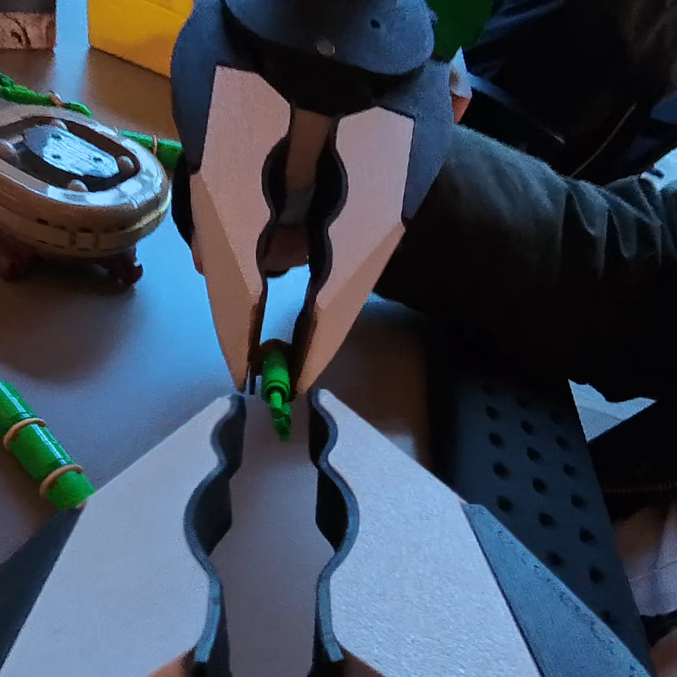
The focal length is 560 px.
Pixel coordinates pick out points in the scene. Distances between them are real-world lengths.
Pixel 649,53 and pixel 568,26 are 6 inches apart.
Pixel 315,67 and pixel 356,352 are 7 inches apart.
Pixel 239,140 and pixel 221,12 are 2 inches apart.
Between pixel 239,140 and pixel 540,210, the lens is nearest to pixel 239,140.
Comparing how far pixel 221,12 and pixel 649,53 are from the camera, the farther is pixel 649,53.
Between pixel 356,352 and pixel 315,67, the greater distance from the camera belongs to pixel 356,352.
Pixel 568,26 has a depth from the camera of 43 inches.
